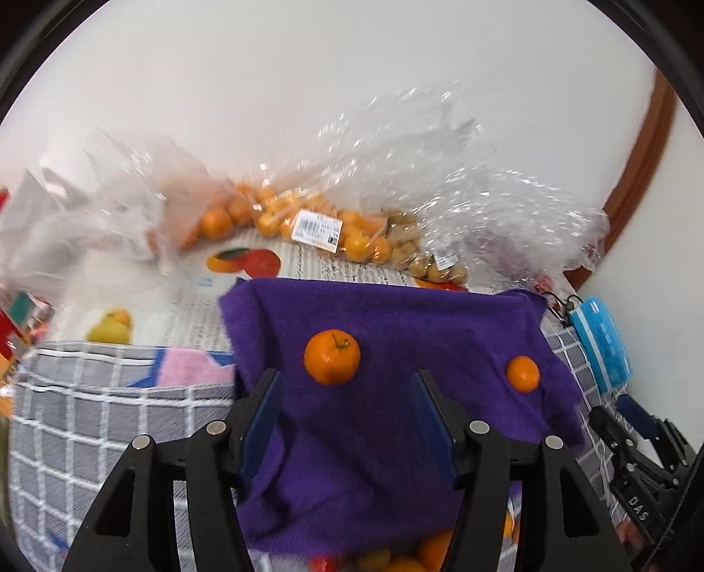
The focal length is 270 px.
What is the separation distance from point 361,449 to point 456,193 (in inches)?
11.56

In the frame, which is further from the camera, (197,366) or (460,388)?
(460,388)

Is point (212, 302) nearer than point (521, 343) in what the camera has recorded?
Yes

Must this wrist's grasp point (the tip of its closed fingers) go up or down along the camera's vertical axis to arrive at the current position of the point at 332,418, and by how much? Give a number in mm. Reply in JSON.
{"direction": "down", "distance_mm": 49}

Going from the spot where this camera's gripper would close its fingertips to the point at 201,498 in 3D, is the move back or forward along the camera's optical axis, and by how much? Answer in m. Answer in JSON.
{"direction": "back", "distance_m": 0.086}

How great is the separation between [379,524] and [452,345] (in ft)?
0.607

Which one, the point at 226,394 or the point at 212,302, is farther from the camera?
the point at 212,302

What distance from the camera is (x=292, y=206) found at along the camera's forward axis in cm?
29.5

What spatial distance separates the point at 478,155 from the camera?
0.298m

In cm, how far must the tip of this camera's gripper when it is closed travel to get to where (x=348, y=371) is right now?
6.5

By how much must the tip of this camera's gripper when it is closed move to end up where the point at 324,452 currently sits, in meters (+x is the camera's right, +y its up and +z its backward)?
(-0.016, -0.068, -0.040)

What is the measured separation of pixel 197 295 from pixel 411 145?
0.286m

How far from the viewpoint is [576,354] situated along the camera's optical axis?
295 mm

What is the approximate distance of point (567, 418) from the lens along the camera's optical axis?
203 millimetres

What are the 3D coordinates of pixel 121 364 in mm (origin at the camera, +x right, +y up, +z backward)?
(-195, -50, -168)

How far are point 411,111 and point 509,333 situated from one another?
27.0 cm

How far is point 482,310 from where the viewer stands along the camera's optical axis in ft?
0.935

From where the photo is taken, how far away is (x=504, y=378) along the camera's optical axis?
0.243m

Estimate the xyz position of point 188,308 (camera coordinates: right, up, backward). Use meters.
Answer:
(-0.149, -0.002, -0.223)

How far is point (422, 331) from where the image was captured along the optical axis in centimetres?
26.5

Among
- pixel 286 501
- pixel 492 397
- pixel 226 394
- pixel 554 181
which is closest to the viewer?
pixel 286 501

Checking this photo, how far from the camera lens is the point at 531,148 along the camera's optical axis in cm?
31.1

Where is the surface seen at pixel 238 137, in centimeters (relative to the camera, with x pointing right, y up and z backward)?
(-14.0, 21.6, -27.9)

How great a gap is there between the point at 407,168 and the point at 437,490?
0.331 m

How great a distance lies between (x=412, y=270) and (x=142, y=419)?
317 mm

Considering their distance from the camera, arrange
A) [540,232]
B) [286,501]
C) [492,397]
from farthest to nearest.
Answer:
1. [540,232]
2. [492,397]
3. [286,501]

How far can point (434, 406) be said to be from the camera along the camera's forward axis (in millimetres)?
85
